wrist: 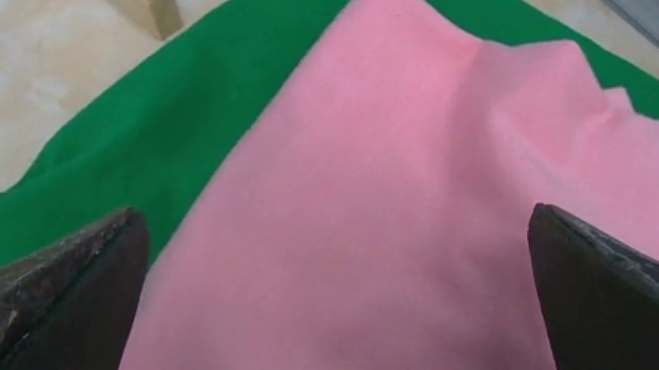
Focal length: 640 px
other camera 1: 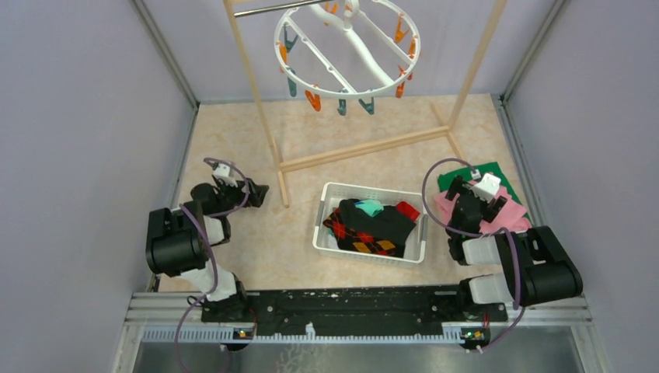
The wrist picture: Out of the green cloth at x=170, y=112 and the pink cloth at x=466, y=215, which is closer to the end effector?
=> the pink cloth
